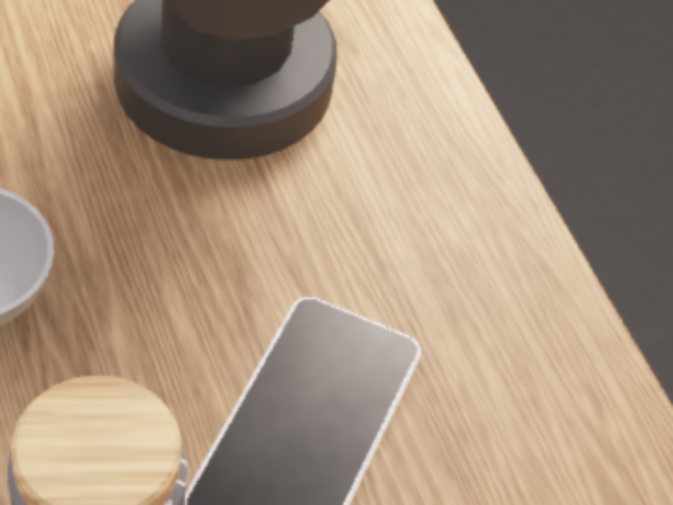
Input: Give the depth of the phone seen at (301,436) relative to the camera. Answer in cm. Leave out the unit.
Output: 66.6
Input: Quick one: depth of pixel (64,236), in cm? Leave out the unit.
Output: 73.7
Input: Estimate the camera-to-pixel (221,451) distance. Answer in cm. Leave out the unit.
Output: 65.5
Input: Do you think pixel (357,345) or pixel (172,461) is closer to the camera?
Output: pixel (172,461)
